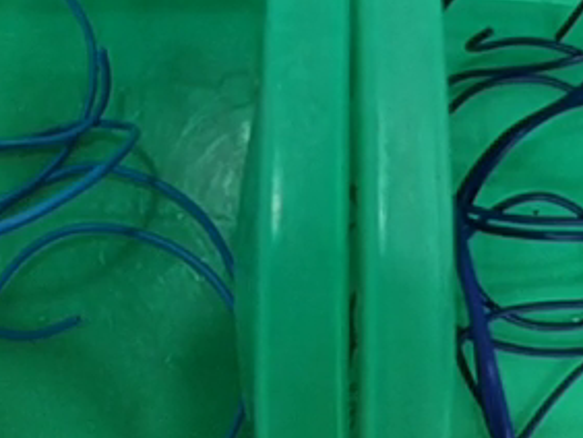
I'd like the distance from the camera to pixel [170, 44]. 156mm
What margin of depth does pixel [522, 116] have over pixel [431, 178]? 81mm
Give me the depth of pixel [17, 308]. 153mm
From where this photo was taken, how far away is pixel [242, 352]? 144mm
